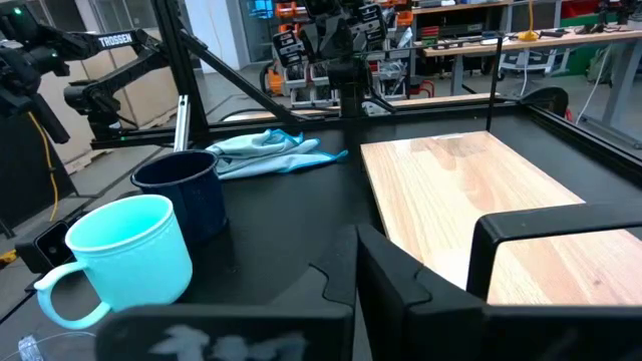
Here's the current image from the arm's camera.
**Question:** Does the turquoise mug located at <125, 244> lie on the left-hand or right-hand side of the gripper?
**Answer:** Left

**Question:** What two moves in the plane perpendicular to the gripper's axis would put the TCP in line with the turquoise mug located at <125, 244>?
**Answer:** Left 16.7 centimeters, then down 8.0 centimeters

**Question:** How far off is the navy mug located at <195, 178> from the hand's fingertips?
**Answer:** About 29.7 centimeters

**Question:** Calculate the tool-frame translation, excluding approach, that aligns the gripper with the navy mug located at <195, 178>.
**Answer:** Left 15.3 centimeters, then down 6.8 centimeters

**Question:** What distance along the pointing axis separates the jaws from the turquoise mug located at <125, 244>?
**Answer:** About 12.7 centimeters

